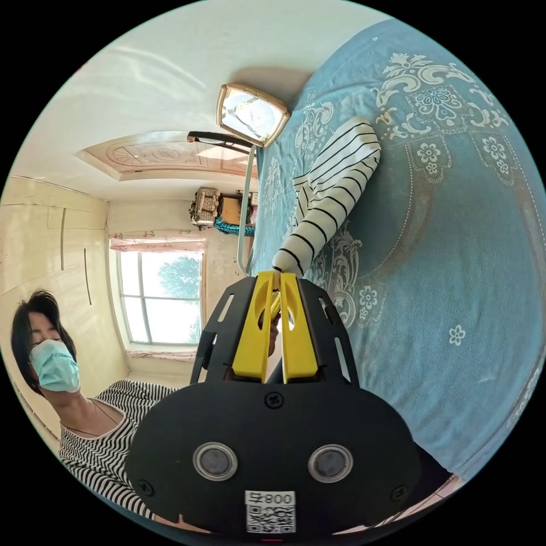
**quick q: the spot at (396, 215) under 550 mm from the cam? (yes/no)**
Yes.

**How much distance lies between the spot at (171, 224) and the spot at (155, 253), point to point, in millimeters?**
Around 1023 mm.

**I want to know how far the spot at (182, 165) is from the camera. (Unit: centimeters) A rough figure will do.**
Roughly 188 cm.

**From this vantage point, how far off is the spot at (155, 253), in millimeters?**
3653 mm from the camera.

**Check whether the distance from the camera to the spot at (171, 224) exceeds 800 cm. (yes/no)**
No.

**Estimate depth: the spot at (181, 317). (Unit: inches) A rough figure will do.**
Its depth is about 172 in.

